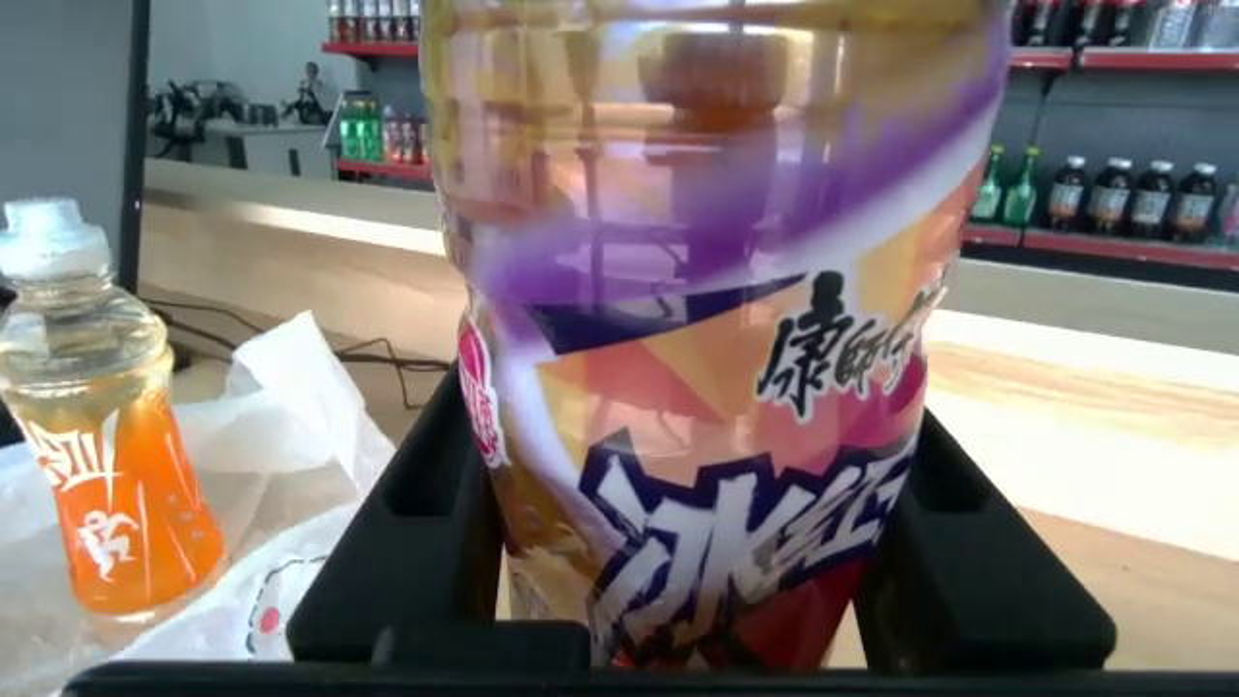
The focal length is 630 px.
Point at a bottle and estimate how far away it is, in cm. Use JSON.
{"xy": [1069, 177], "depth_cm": 153.8}
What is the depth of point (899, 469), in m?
0.077
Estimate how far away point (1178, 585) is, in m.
0.397
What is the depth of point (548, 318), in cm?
6.3
